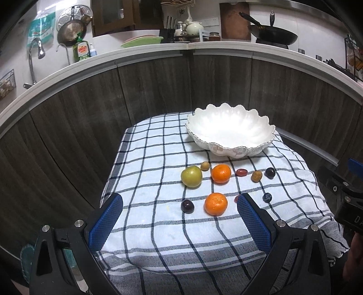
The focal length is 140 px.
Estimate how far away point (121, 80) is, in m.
0.498
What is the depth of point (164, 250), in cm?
20.3
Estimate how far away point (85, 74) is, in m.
0.370
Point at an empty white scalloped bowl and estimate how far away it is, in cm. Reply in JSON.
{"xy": [230, 130], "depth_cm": 47.1}
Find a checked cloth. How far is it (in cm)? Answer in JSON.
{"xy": [159, 154], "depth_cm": 41.3}
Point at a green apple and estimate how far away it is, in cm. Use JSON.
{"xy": [191, 176], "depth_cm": 29.0}
